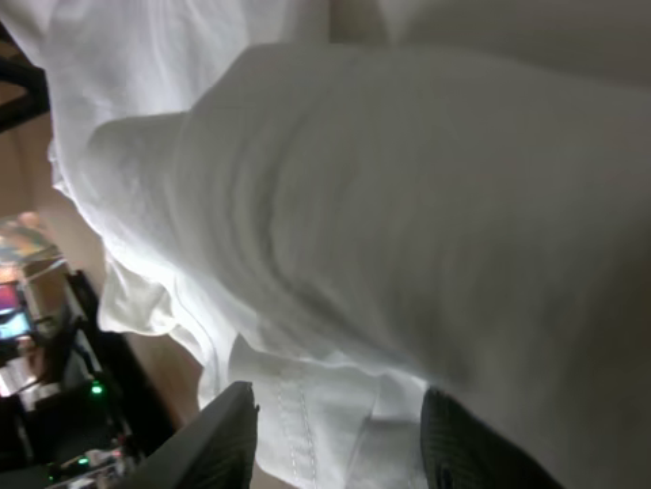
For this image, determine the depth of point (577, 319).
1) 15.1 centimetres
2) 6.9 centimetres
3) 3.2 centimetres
2

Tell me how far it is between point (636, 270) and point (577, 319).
1.2 centimetres

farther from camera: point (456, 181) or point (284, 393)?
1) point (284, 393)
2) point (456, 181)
1

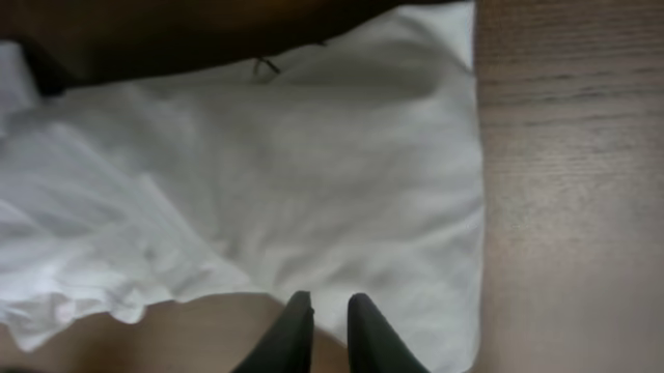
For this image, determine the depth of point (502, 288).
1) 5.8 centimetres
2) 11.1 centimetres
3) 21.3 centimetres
3

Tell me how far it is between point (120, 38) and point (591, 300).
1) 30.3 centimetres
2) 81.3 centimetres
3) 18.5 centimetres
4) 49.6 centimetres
1

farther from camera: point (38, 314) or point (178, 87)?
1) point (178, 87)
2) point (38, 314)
2

